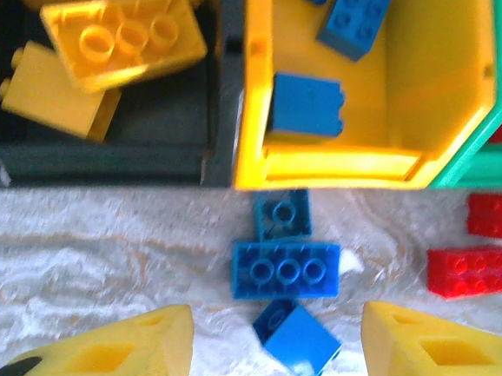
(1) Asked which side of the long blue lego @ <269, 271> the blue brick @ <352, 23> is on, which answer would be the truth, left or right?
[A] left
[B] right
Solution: [B] right
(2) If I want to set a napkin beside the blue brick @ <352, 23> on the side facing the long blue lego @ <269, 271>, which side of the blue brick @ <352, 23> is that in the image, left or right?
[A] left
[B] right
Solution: [A] left
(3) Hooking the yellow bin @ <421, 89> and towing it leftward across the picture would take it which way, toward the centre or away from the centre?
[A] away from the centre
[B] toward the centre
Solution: [B] toward the centre
